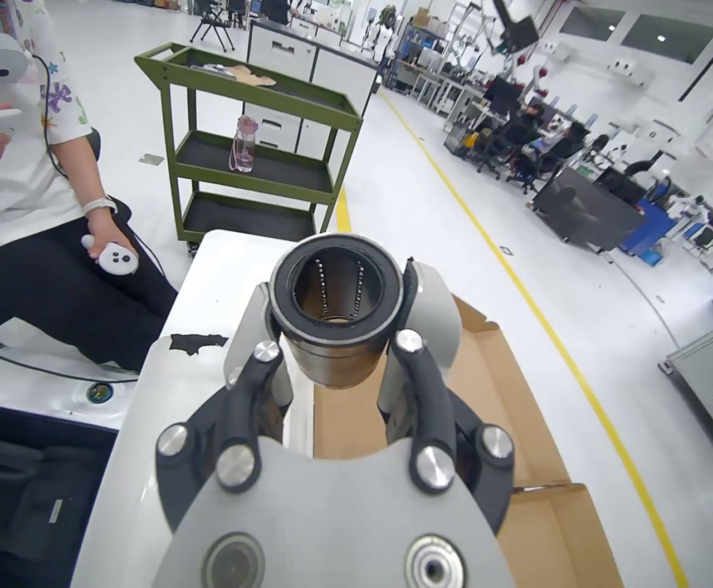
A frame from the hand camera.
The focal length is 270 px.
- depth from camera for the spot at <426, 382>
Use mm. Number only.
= 76
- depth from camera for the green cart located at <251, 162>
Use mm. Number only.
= 1108
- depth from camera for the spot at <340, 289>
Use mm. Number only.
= 133
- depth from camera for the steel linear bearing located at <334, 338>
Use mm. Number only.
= 96
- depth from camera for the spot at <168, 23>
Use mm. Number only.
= 3760
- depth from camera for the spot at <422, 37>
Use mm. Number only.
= 4125
